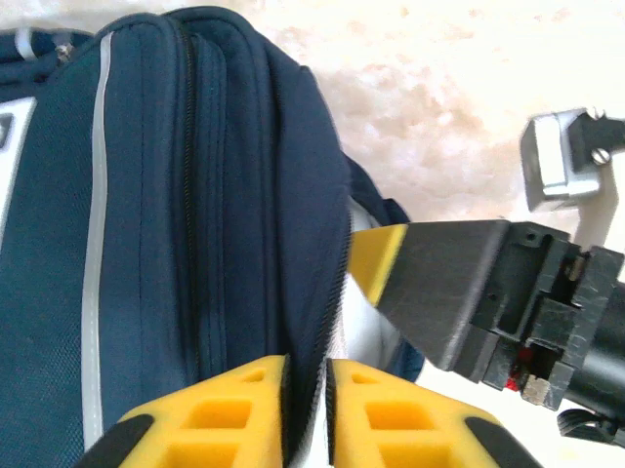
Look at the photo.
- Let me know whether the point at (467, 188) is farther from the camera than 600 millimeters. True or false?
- false
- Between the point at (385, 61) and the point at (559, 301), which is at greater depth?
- the point at (385, 61)
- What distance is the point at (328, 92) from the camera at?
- 390 millimeters
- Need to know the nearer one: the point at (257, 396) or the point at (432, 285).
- the point at (257, 396)
